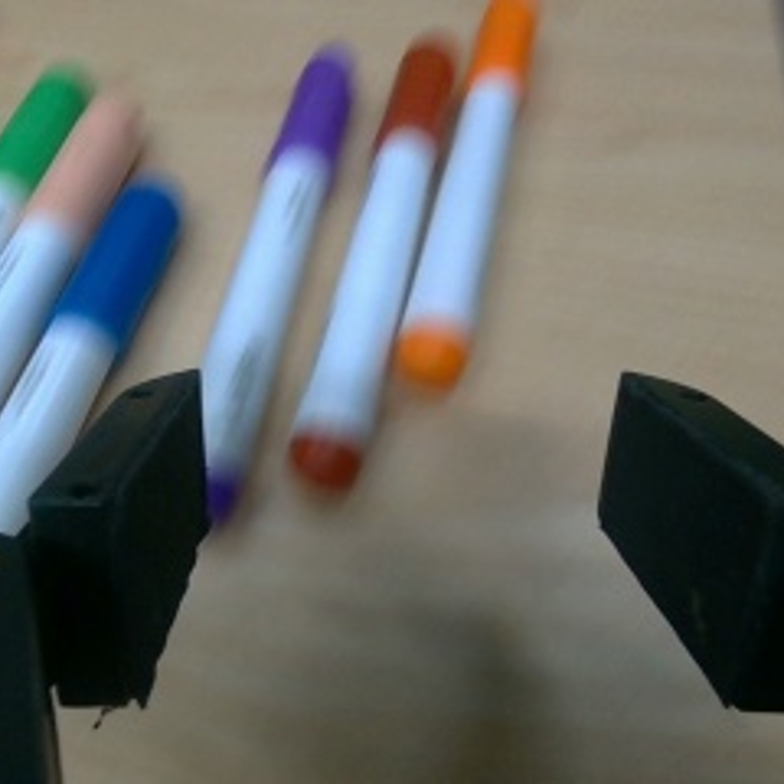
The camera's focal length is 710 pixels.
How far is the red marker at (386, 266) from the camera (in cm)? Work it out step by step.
Actual span ≈ 1.6 cm
Edges: (346, 256), (413, 273)
Span in pixels = √((413 − 346)² + (273 − 256)²) = 69 px
Distance from the camera = focal length × actual span / span in pixels = 710 × 1.6 / 69 = 16.5 cm
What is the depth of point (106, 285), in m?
0.153
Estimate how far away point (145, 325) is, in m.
0.165
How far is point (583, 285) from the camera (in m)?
0.167
